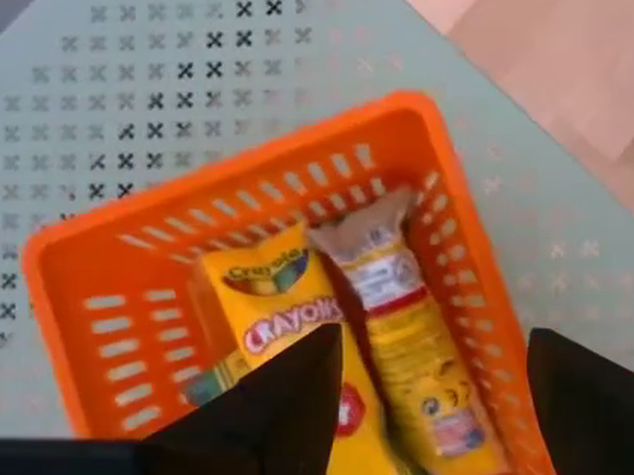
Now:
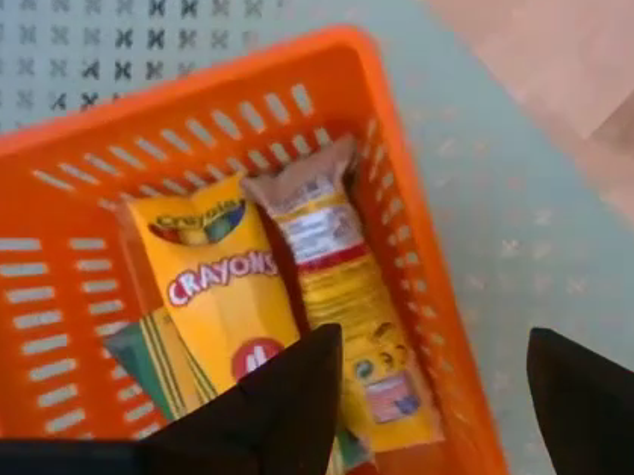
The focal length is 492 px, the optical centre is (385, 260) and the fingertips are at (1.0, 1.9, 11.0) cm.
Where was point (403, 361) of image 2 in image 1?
[466, 397]
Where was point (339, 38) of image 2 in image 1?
[403, 103]
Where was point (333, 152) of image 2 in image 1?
[392, 201]
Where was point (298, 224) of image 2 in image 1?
[364, 272]
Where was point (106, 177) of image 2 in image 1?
[182, 235]
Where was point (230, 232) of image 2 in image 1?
[297, 280]
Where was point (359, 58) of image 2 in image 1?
[423, 120]
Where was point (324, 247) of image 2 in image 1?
[389, 292]
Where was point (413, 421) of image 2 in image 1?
[479, 454]
